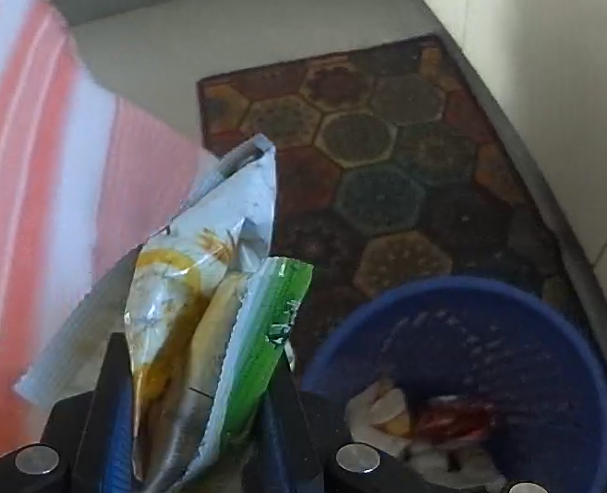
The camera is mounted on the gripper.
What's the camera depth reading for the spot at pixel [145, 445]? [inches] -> Looks like 3.8 in.
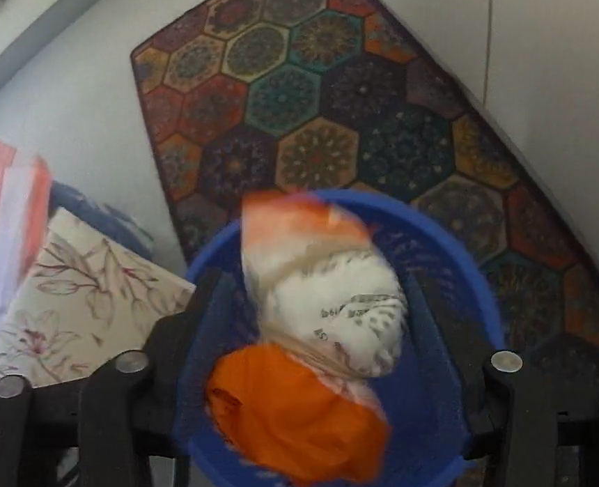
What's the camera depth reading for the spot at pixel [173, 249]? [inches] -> Looks like 25.8 in.
